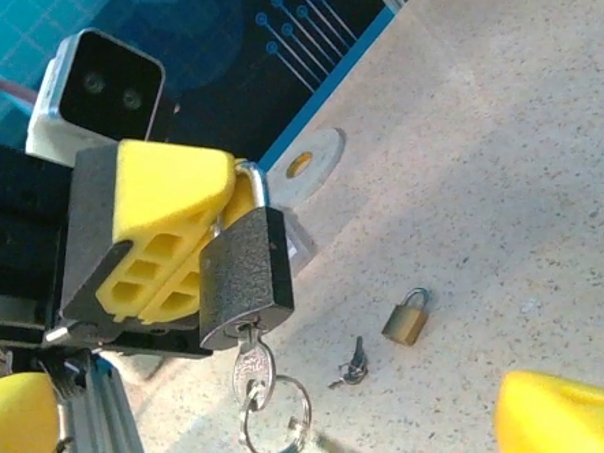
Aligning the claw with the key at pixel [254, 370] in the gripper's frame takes 0.5 cm left and 2.3 cm down.
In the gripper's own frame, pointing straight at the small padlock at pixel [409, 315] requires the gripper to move down.
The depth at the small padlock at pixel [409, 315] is 36.8 cm.
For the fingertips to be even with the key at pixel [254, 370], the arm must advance 3.1 cm.
